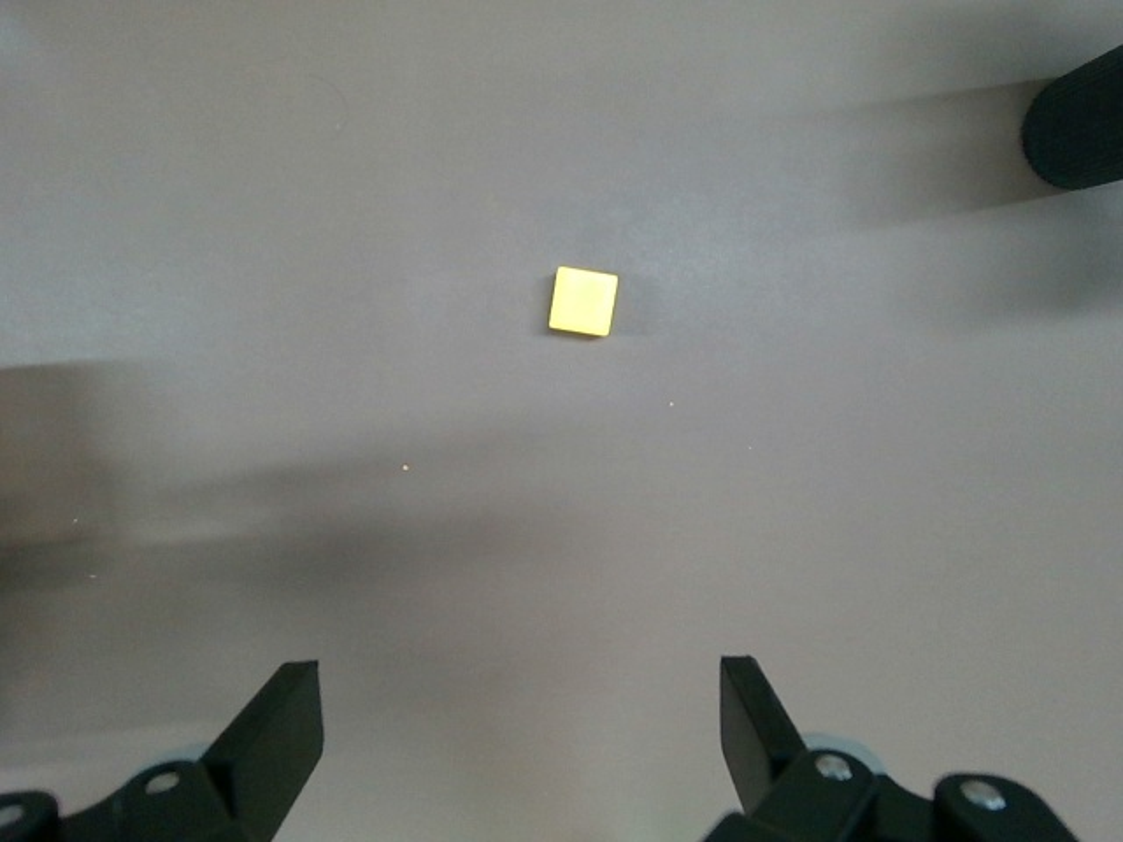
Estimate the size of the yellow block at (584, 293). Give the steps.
True size ≈ 5.0 cm
Edges: (578, 333), (588, 271)
Size in pixels = √((588 − 578)² + (333 − 271)²) = 63 px
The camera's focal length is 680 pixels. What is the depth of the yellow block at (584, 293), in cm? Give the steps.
Depth = focal length × true size / size in pixels = 680 × 5.0 / 63 = 54.0 cm
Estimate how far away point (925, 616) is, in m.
0.632
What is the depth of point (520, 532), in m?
0.623
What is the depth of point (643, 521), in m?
0.621
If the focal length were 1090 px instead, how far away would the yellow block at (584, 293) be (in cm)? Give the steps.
Depth = focal length × true size / size in pixels = 1090 × 5.0 / 63 = 86.5 cm
